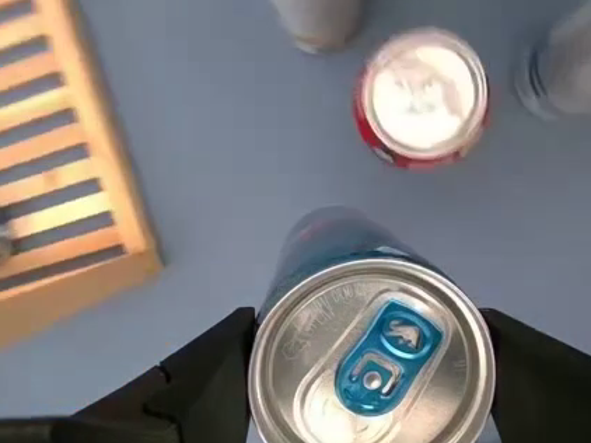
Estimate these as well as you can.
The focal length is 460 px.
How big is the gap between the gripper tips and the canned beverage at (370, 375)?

My estimate: 0.7 in.

